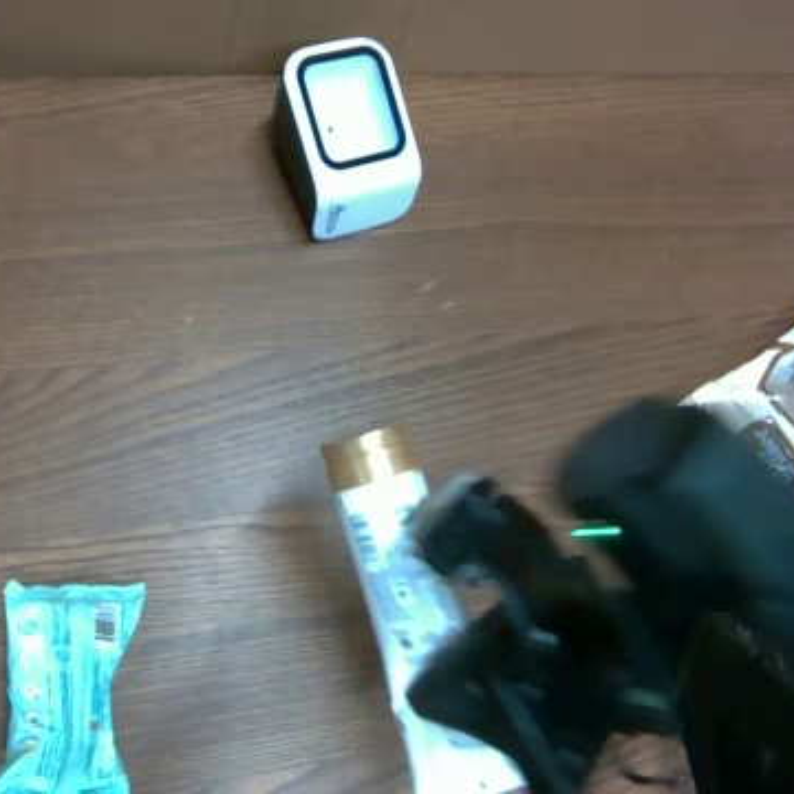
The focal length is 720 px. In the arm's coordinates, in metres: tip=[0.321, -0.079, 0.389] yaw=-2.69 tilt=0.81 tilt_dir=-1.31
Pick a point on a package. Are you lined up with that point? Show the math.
Package: pixel (71, 625)
Going straight down, the gripper lands at: (169, 647)
Gap right in the image ≈ -0.061 m
Gap up in the image ≈ 0.012 m
Image right, in the arm's axes = (cos(yaw), sin(yaw)) = (cos(-2.69), sin(-2.69)) = (-0.900, -0.436)
Image up, in the arm's axes = (-sin(yaw), cos(yaw)) = (0.436, -0.900)
Move = gap right × image right + gap up × image up = -0.061 × (-0.900, -0.436) + 0.012 × (0.436, -0.900) = (0.060, 0.016) m
Goal = tip + move = (0.321, -0.079) + (0.060, 0.016) = (0.381, -0.063) m
Length of the move = √(0.060² + 0.016²) = 0.062 m
Lined up (within 0.02 m)? 0.062 ≥ 0.02, so no
